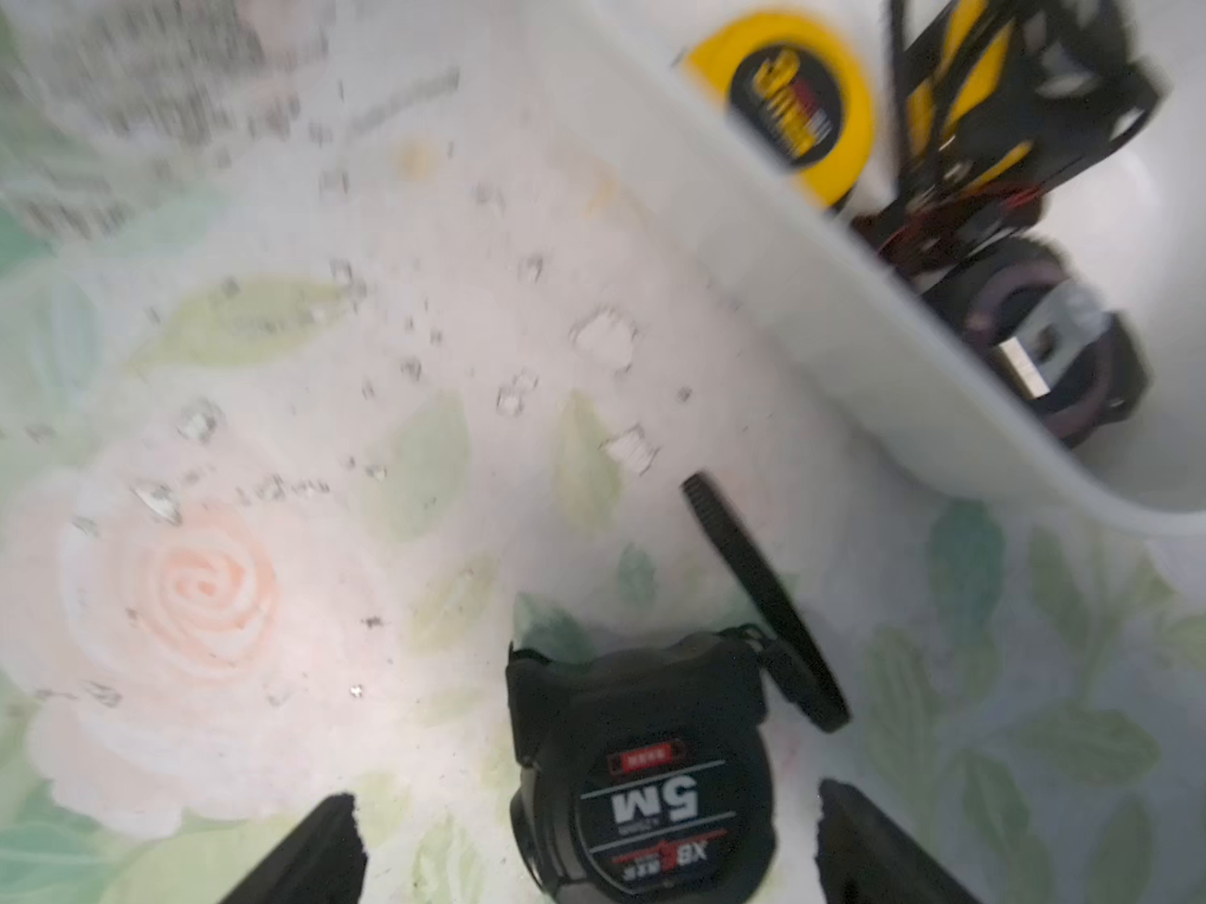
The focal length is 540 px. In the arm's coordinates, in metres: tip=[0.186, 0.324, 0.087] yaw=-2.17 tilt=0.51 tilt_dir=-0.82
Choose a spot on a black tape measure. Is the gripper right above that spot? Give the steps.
Black tape measure: pixel (643, 806)
Going straight down, the gripper lands at: (558, 725)
Offset right in the image ~ 0.021 m
Offset up in the image ~ -0.018 m
Image right, in the arm's axes = (cos(yaw), sin(yaw)) = (cos(-2.17), sin(-2.17)) = (-0.564, -0.826)
Image up, in the arm's axes = (-sin(yaw), cos(yaw)) = (0.826, -0.564)
Move = offset right * image right + offset up * image up = 0.021 * (-0.564, -0.826) + (-0.018) * (0.826, -0.564) = (-0.027, -0.007) m
Goal = tip + move = (0.186, 0.324) + (-0.027, -0.007) = (0.159, 0.317) m
Distance to move = sqrt((-0.027)**2 + (-0.007)**2) = 0.028 m
Lined up (within 0.02 m)? 0.028 >= 0.02, so no
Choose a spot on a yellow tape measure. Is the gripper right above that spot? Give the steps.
Yellow tape measure: pixel (782, 108)
Going straight down, the gripper lands at: (558, 725)
Offset right in the image ~ 0.064 m
Offset up in the image ~ 0.160 m
Image right, in the arm's axes = (cos(yaw), sin(yaw)) = (cos(-2.17), sin(-2.17)) = (-0.564, -0.826)
Image up, in the arm's axes = (-sin(yaw), cos(yaw)) = (0.826, -0.564)
Move = offset right * image right + offset up * image up = 0.064 * (-0.564, -0.826) + 0.160 * (0.826, -0.564) = (0.096, -0.143) m
Goal = tip + move = (0.186, 0.324) + (0.096, -0.143) = (0.282, 0.181) m
Distance to move = sqrt(0.096**2 + (-0.143)**2) = 0.172 m
Lined up (within 0.02 m)? 0.172 >= 0.02, so no
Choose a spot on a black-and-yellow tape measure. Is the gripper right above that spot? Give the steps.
Black-and-yellow tape measure: pixel (1000, 85)
Going straight down, the gripper lands at: (558, 725)
Offset right in the image ~ 0.128 m
Offset up in the image ~ 0.169 m
Image right, in the arm's axes = (cos(yaw), sin(yaw)) = (cos(-2.17), sin(-2.17)) = (-0.564, -0.826)
Image up, in the arm's axes = (-sin(yaw), cos(yaw)) = (0.826, -0.564)
Move = offset right * image right + offset up * image up = 0.128 * (-0.564, -0.826) + 0.169 * (0.826, -0.564) = (0.067, -0.201) m
Goal = tip + move = (0.186, 0.324) + (0.067, -0.201) = (0.253, 0.123) m
Distance to move = sqrt(0.067**2 + (-0.201)**2) = 0.212 m
Lined up (within 0.02 m)? 0.212 >= 0.02, so no
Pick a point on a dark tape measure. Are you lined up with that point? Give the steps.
Dark tape measure: pixel (1033, 352)
Going straight down, the gripper lands at: (558, 725)
Offset right in the image ~ 0.135 m
Offset up in the image ~ 0.095 m
Image right, in the arm's axes = (cos(yaw), sin(yaw)) = (cos(-2.17), sin(-2.17)) = (-0.564, -0.826)
Image up, in the arm's axes = (-sin(yaw), cos(yaw)) = (0.826, -0.564)
Move = offset right * image right + offset up * image up = 0.135 * (-0.564, -0.826) + 0.095 * (0.826, -0.564) = (0.002, -0.165) m
Goal = tip + move = (0.186, 0.324) + (0.002, -0.165) = (0.188, 0.159) m
Distance to move = sqrt(0.002**2 + (-0.165)**2) = 0.165 m
Lined up (within 0.02 m)? 0.165 >= 0.02, so no
